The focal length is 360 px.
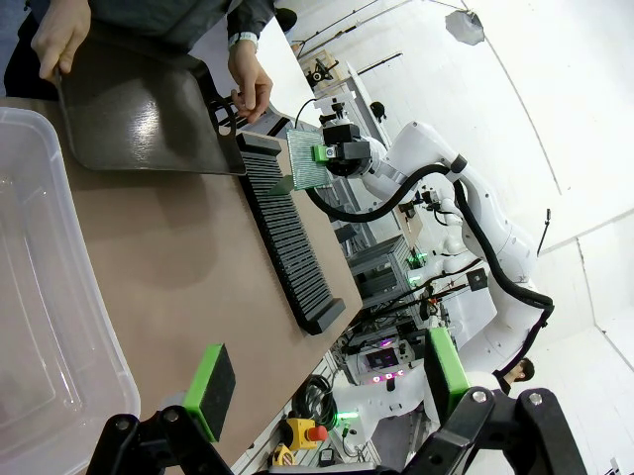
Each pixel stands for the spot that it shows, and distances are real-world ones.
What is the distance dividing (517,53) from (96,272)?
419.3 cm

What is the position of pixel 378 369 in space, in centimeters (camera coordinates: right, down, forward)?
(53.5, 109.3, 293.5)

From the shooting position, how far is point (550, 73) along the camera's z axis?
300.3cm

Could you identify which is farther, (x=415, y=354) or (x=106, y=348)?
(x=415, y=354)

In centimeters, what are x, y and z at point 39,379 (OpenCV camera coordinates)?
(-29.0, 14.3, 27.4)

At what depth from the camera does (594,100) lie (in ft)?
9.439

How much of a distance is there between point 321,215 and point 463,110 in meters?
3.081

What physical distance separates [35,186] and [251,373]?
44.7 centimetres

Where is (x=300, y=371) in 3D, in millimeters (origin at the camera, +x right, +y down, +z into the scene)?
(-34, 268, 716)

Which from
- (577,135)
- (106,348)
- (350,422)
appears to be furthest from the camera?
(577,135)

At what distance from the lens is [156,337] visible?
17.41 inches

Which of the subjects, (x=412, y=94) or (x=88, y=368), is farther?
(x=412, y=94)

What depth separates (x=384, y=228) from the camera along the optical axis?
3.448m

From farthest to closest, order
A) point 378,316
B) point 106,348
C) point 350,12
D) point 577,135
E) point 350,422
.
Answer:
point 350,12, point 577,135, point 378,316, point 350,422, point 106,348

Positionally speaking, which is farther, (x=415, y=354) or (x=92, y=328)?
(x=415, y=354)

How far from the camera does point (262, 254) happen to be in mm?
754

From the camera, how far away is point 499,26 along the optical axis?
306.4 cm

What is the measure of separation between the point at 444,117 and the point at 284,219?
3.288 metres

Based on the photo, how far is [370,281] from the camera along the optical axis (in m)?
2.889

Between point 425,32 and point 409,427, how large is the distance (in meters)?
3.776

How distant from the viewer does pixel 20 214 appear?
0.313m

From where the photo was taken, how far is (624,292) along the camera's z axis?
3.170m

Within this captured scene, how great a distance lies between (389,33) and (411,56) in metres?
0.381
